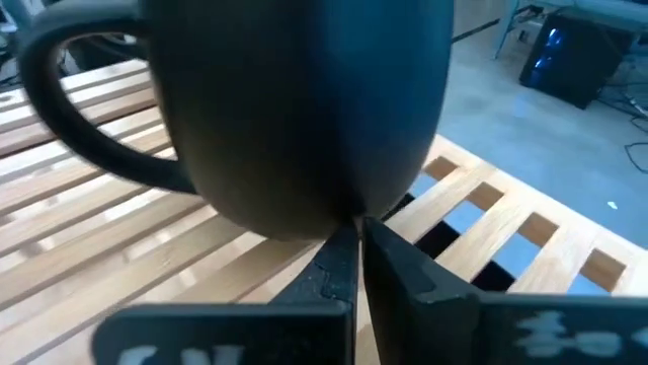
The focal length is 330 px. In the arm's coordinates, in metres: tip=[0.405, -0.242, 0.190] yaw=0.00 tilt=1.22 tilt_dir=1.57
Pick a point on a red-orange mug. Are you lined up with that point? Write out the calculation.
Red-orange mug: at (294, 112)
Where the gripper would land if it went straight down: (356, 238)
Gap right in the picture ≈ -0.018 m
Gap up in the picture ≈ 0.004 m
Picture right, in the arm's axes = (cos(yaw), sin(yaw)) = (cos(0.00), sin(0.00)) = (1.000, 0.000)
Picture up, in the arm's axes = (-sin(yaw), cos(yaw)) = (0.000, 1.000)
Move = gap right * picture right + gap up * picture up = -0.018 * (1.000, 0.000) + 0.004 * (0.000, 1.000) = (-0.018, 0.004) m
Target = tip + move = (0.405, -0.242) + (-0.018, 0.004) = (0.387, -0.238) m
Distance to move = sqrt((-0.018)^2 + 0.004^2) = 0.018 m
Lined up (within 0.02 m)? 0.018 < 0.02, so yes
